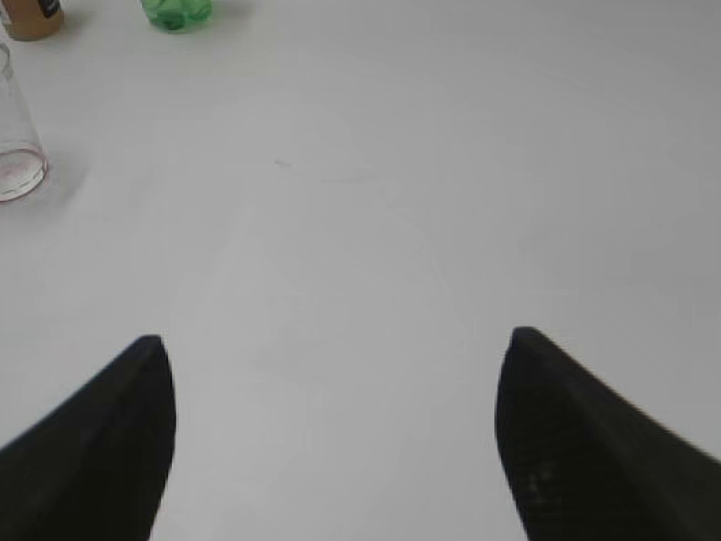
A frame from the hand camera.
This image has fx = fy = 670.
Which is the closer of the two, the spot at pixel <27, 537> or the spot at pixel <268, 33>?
The spot at pixel <27, 537>

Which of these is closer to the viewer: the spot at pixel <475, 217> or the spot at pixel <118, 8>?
The spot at pixel <475, 217>

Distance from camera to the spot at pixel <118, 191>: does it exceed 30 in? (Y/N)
N

